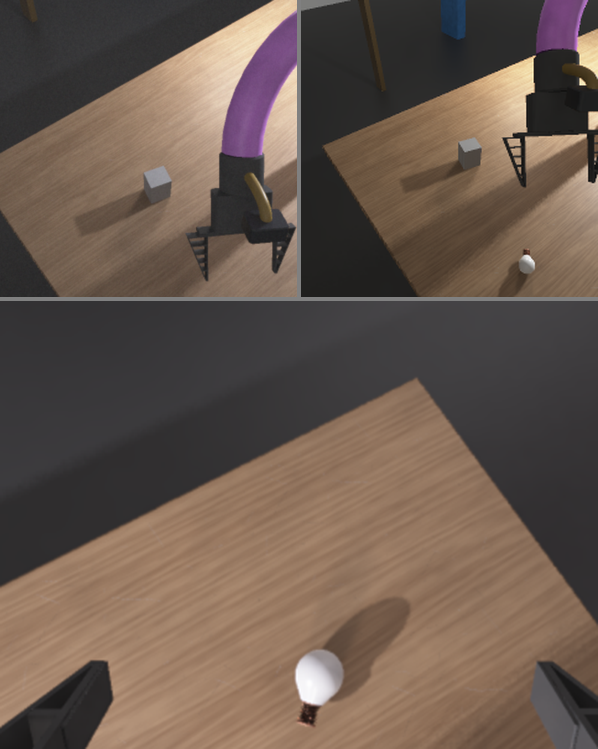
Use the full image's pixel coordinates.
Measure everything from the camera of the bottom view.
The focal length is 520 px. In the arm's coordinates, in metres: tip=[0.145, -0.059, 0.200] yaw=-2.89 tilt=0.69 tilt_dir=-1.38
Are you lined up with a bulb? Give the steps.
Bulb: pixel (318, 682)
Where the gripper would land if it went straight down: (307, 686)
Offset right in the picture ≈ 0.006 m
Offset up in the picture ≈ 0.003 m
Picture right, in the arm's axes = (cos(yaw), sin(yaw)) = (cos(-2.89), sin(-2.89)) = (-0.969, -0.249)
Picture up, in the arm's axes = (-sin(yaw), cos(yaw)) = (0.249, -0.969)
Move = offset right × picture right + offset up × picture up = 0.006 × (-0.969, -0.249) + 0.003 × (0.249, -0.969) = (-0.005, -0.004) m
Goal = tip + move = (0.145, -0.059) + (-0.005, -0.004) = (0.140, -0.063) m
Distance to move = √((-0.005)² + (-0.004)²) = 0.006 m
Lined up (within 0.02 m)? 0.006 < 0.02, so yes
